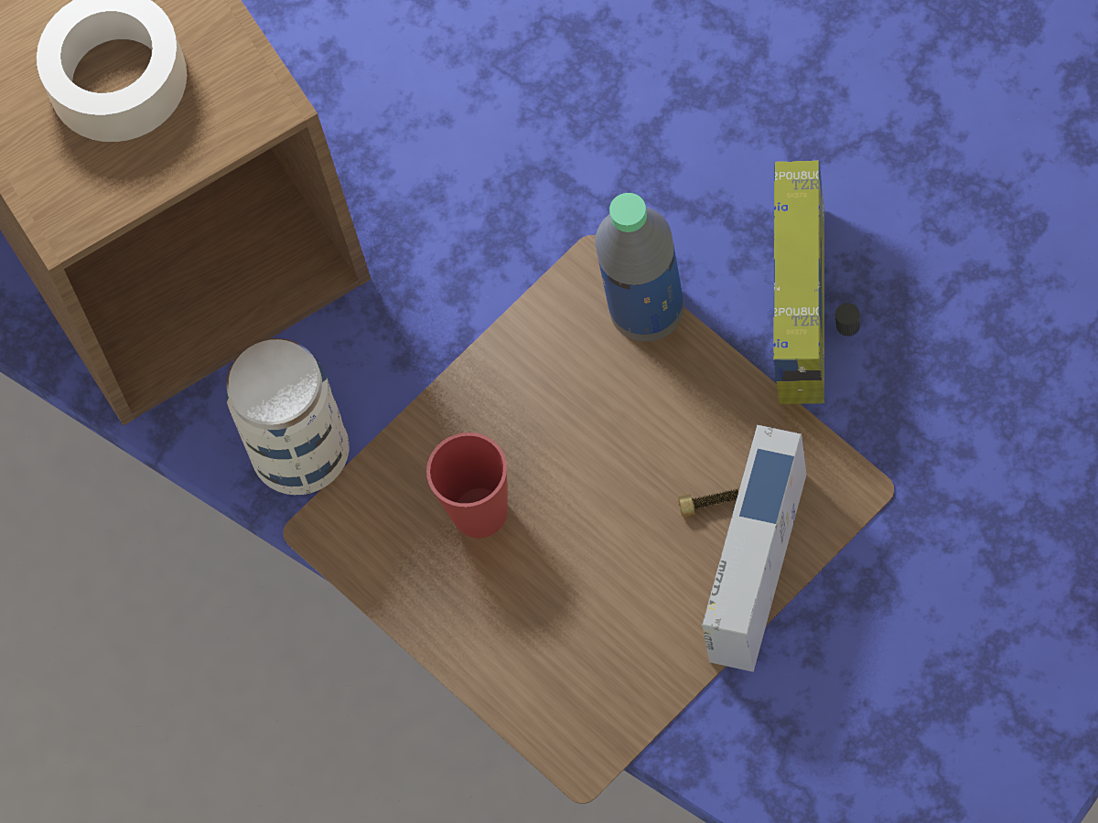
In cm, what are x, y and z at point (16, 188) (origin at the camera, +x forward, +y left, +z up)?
(355.3, 43.4, 18.1)

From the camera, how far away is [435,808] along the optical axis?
181.66 inches

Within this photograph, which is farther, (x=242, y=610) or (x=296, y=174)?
(x=242, y=610)

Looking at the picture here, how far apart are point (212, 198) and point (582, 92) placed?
0.342m

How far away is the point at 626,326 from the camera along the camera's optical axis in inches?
148.26

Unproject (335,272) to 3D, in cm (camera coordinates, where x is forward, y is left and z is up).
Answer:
(383.2, 18.8, 12.2)

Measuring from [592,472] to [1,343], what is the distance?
0.544m

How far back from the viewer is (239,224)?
3.861 m

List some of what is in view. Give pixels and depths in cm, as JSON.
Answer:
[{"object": "bolt", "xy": [705, 501], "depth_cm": 370.3}]

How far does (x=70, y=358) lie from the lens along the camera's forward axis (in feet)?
12.591

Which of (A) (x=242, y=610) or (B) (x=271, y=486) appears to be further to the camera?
(A) (x=242, y=610)

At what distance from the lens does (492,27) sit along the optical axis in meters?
3.928

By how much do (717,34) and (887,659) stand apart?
2.021ft

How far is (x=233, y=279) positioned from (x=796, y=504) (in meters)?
0.544

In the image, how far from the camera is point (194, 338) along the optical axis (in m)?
3.820

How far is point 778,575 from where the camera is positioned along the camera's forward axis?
3676 mm

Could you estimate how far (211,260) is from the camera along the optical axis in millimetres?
3849
